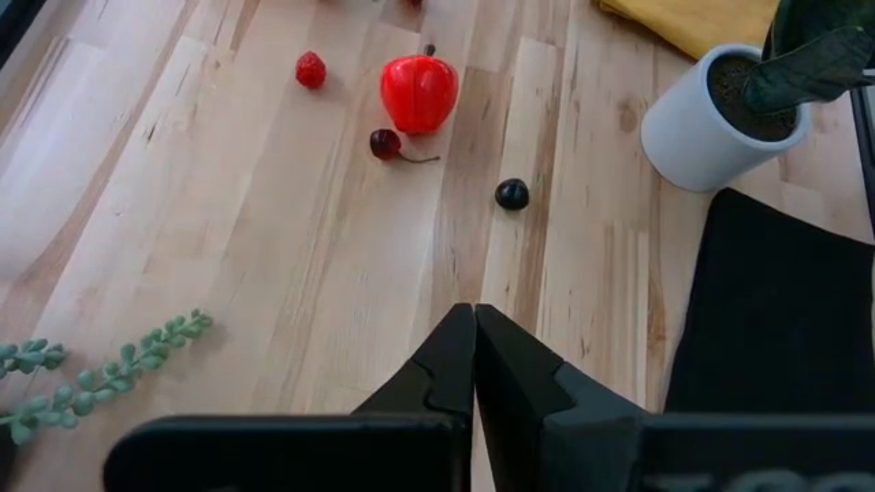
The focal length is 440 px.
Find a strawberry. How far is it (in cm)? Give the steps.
Location: (311, 66)
Opposite edges: (303, 85), (318, 56)
Apparent size = √((318 − 303)² + (85 − 56)²) = 33 px
Real size ≈ 2.5 cm
Depth = focal length × real size / apparent size = 440 × 2.5 / 33 = 33.3 cm
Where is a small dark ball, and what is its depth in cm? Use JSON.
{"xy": [512, 192], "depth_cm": 33.0}
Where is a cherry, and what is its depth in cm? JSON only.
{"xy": [384, 137], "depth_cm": 32.4}
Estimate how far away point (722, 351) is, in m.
0.333
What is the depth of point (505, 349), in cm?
7.9
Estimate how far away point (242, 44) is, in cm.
34.7
